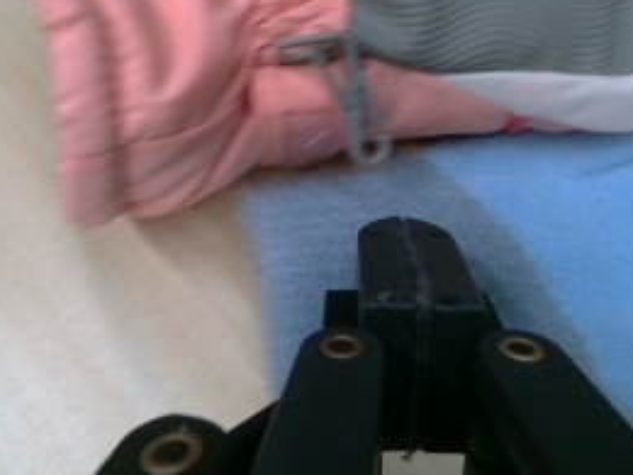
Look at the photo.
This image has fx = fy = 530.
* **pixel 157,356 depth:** 4.9 in.
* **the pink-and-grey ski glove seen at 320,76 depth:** 4.3 in.
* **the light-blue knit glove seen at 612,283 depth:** 4.1 in.
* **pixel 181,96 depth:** 3.8 in.
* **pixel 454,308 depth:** 2.9 in.
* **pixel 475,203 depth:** 4.6 in.
